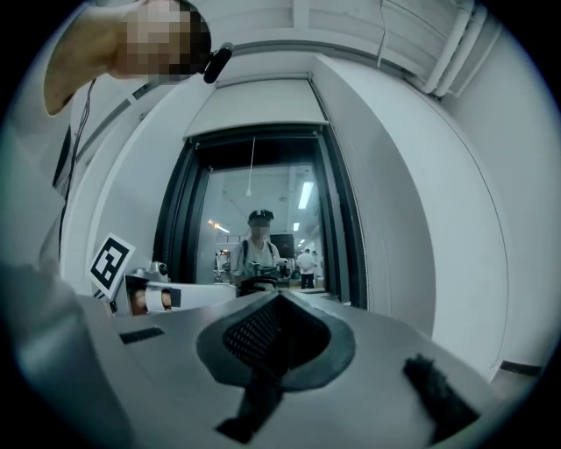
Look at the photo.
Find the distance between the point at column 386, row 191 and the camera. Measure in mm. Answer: 277 millimeters.
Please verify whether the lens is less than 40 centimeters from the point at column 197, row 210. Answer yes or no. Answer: No.
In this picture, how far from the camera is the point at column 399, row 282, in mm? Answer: 225 millimeters.
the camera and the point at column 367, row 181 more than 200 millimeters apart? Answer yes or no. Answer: Yes.
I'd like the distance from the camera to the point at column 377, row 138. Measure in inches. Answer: 10.7 inches.
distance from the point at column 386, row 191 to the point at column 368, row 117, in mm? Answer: 231 millimeters.
